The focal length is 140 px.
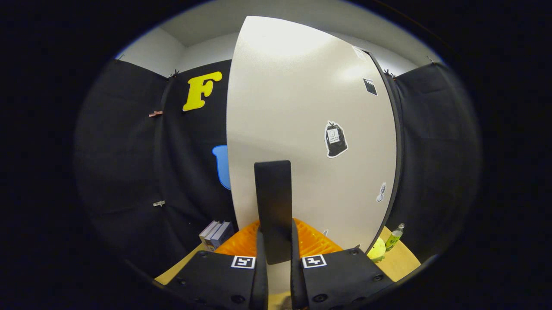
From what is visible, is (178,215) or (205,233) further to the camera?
(178,215)

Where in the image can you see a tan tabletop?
(401, 262)

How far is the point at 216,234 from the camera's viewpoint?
40.2 centimetres

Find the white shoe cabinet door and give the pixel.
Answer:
(310, 128)

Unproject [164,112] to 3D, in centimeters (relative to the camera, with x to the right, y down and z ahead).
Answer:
(-79.1, -38.1, 67.6)

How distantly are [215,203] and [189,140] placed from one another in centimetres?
45.8

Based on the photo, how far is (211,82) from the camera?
67.8 cm

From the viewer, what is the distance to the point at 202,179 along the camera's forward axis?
2.401 feet

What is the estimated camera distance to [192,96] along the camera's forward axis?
682 millimetres

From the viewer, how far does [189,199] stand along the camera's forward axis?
73.0 cm

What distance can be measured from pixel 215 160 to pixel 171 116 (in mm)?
493

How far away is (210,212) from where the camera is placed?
74.5cm

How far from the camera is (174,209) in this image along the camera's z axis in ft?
2.277

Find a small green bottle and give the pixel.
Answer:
(395, 237)

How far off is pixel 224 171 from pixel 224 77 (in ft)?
2.160

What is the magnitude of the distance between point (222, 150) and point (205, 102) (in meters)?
0.362

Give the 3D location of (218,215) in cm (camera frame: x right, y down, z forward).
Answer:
(-37.5, 38.6, 74.9)

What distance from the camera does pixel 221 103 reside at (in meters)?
0.699

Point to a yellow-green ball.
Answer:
(377, 250)
